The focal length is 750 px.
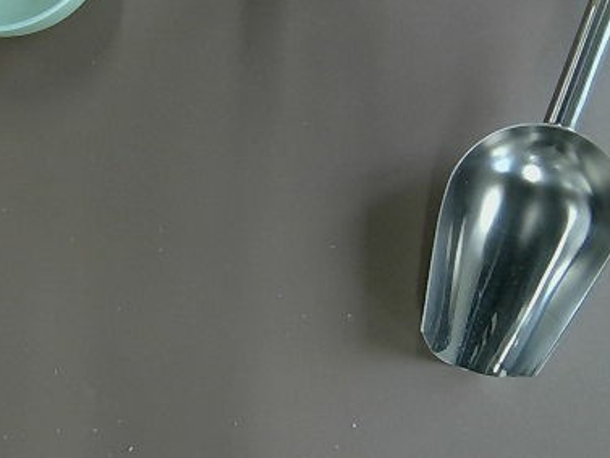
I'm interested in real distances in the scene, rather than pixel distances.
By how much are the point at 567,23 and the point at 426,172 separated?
0.127 m

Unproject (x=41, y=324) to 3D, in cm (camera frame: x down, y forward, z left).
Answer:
(5.9, 45.3, 16.2)

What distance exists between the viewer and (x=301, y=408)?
451 millimetres

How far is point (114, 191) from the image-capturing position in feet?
1.504

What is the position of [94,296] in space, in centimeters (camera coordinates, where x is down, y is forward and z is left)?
(4.2, 45.5, 12.9)

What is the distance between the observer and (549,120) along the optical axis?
0.422 m

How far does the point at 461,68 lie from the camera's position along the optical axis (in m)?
0.463

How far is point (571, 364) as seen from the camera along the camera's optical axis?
45.3 cm

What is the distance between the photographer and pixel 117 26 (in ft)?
1.524

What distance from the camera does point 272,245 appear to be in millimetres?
457

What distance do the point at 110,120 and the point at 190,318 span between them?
13.3cm

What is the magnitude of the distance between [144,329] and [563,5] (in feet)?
1.067

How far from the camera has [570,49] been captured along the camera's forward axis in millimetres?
463

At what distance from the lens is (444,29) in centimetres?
46.4

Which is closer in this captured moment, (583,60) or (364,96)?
(583,60)

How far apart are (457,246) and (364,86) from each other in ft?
0.374

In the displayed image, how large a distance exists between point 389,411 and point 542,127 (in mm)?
186

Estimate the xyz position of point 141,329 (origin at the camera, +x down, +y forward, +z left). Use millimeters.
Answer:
(61, 453, 99)

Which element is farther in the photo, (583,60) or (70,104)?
(70,104)

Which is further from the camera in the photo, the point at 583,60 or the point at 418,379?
the point at 418,379

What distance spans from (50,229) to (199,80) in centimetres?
13.1
